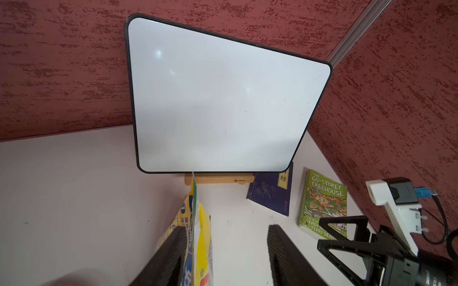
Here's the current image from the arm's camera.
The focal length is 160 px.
Prompt: Check the distance from my fingertips to the navy book. Reply in plain English.
Response: The navy book is located 16.9 inches from the end effector's fingertips.

